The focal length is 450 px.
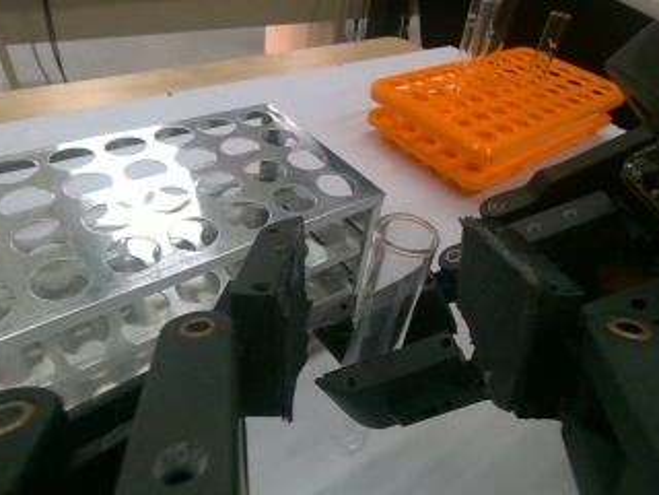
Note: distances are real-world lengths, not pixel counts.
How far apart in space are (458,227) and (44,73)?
1.476 m

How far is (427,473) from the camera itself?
7.41 inches

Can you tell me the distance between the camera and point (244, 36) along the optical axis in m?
2.329

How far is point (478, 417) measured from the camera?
21.0 cm

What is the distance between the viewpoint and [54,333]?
0.462 ft

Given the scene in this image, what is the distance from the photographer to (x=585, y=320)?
70 millimetres

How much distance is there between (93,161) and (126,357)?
3.45 inches

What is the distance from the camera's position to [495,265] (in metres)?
0.086

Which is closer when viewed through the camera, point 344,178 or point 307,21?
point 344,178

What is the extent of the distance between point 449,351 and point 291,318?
4.9 cm

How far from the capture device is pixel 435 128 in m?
0.333

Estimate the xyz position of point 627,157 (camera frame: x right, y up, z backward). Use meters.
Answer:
(0.088, 0.026, -0.130)

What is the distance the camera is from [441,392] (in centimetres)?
11.5

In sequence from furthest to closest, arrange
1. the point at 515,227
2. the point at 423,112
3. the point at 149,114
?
the point at 149,114
the point at 423,112
the point at 515,227

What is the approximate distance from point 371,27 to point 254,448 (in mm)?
1532

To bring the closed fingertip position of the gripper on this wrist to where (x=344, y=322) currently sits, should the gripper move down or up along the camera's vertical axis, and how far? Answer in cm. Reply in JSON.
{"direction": "down", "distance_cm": 2.2}

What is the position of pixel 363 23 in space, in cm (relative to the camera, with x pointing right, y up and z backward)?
(13.1, 85.5, -170.3)

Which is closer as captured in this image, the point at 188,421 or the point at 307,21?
the point at 188,421

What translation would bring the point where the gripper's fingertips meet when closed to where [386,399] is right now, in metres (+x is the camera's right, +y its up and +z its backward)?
(0.003, -0.038, -0.006)

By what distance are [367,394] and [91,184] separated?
0.143 meters

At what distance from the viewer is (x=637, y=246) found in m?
0.120

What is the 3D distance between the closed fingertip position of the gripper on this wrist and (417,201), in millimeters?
231

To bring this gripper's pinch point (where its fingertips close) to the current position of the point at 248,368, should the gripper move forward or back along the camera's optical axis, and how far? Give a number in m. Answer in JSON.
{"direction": "back", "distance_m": 0.033}

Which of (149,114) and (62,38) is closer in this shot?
(149,114)

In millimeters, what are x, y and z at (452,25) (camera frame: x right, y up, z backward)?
(365, 658, -1316)

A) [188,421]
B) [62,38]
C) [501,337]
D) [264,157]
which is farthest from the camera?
[62,38]

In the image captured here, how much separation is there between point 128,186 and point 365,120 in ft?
0.892
